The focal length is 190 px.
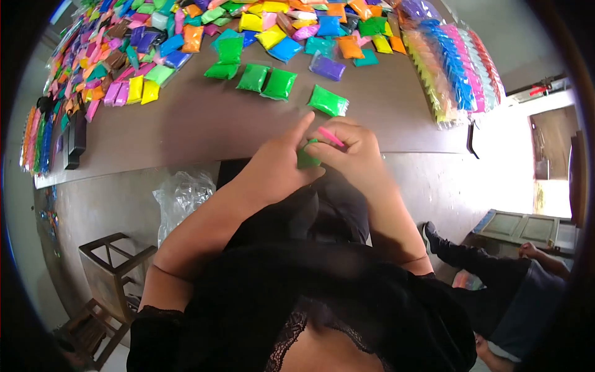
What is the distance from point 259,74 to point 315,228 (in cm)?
30.2

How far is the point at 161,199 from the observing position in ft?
1.802

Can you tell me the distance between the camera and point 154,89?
0.298m

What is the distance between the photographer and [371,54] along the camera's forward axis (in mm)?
351

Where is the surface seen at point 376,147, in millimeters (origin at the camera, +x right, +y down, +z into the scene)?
(108, -43, 235)

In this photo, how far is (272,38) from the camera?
32.2 cm

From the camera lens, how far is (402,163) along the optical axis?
1076 millimetres

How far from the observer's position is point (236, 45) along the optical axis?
0.297 metres

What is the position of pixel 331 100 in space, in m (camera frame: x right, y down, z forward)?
(0.069, -0.151, 0.338)

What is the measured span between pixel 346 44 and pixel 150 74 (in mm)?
438

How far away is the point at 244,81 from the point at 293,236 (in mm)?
292

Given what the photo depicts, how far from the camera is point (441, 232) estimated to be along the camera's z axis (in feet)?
3.797

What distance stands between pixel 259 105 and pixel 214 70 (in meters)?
0.118

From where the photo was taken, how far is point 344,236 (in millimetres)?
321

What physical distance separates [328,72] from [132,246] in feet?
4.625

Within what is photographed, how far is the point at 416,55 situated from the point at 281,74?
382 millimetres

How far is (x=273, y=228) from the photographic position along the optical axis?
287 millimetres

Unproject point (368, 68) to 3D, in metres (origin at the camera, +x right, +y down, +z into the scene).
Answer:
(0.169, -0.254, 0.359)
